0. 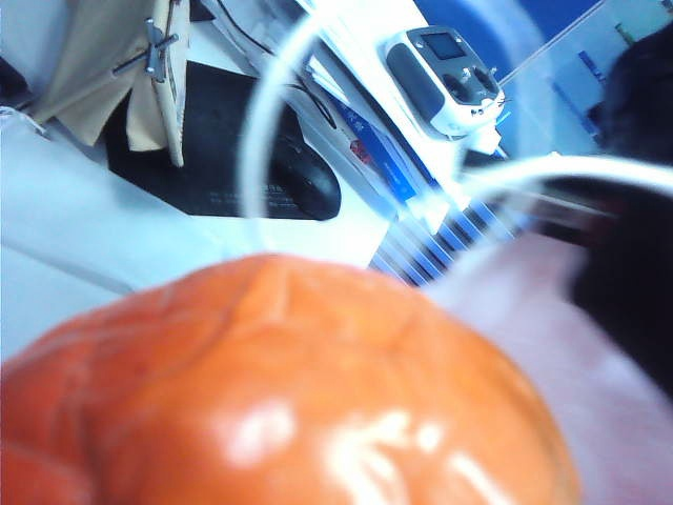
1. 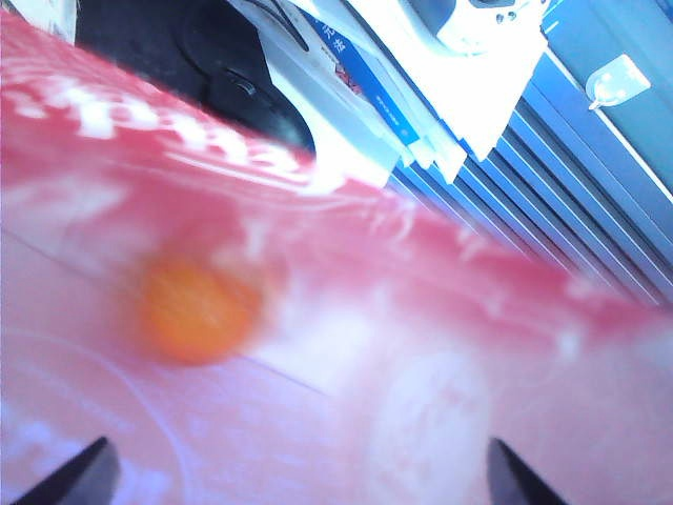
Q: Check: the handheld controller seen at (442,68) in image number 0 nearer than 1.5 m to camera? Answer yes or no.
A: Yes
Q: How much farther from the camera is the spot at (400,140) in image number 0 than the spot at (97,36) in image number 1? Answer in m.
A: 0.23 m
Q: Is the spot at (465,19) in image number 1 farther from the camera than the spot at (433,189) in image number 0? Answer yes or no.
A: No
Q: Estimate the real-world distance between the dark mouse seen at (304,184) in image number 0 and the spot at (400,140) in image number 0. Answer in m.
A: About 0.15 m
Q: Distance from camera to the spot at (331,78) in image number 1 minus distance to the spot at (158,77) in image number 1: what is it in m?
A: About 0.10 m
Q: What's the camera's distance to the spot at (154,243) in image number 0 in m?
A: About 0.45 m
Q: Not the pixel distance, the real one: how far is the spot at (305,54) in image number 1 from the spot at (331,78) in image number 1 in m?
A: About 0.04 m
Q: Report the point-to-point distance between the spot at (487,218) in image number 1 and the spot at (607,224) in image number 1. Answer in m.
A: About 0.22 m
